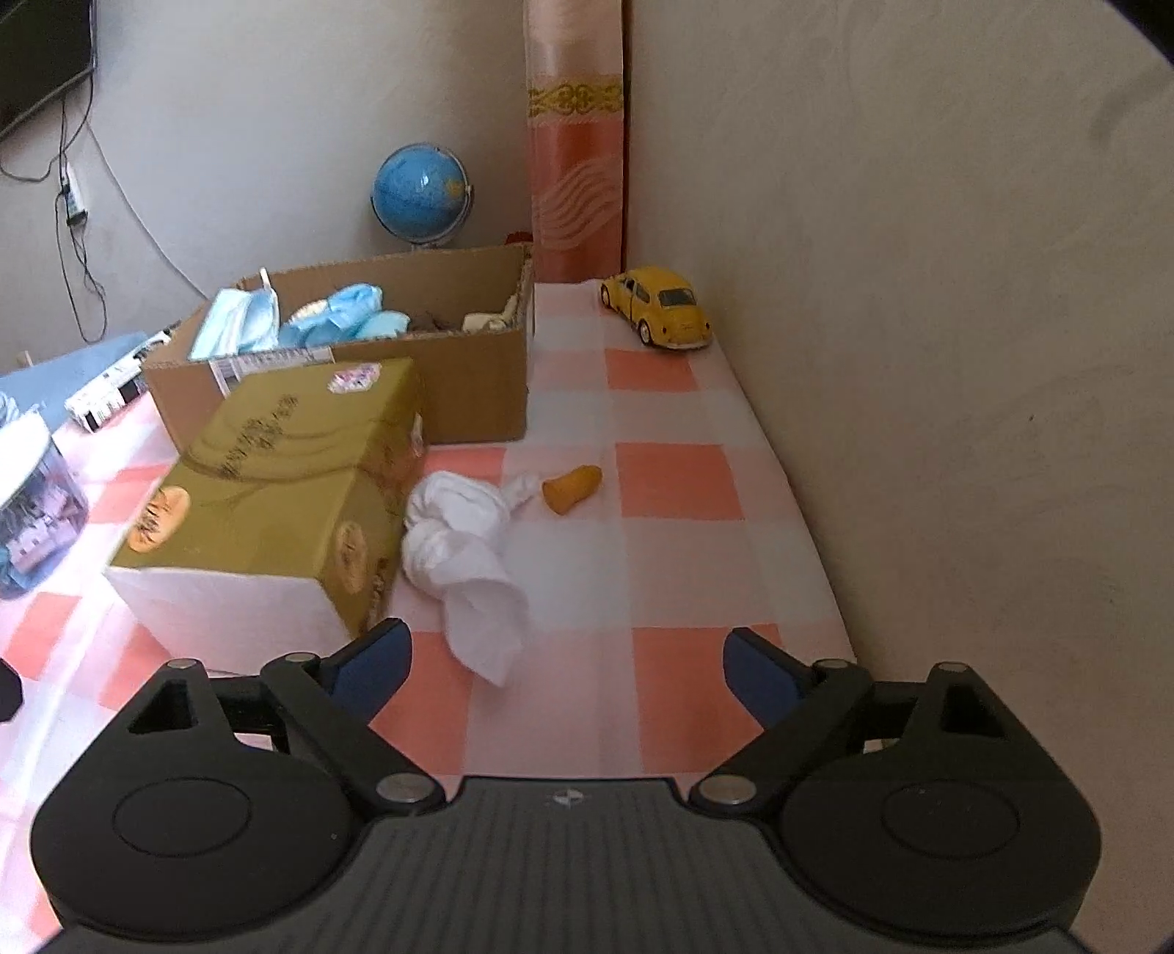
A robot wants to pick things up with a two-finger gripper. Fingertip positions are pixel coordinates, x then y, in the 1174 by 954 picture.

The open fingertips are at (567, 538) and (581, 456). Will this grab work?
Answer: No

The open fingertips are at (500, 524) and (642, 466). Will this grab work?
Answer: No

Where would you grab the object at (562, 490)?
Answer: [[546, 473], [605, 514]]

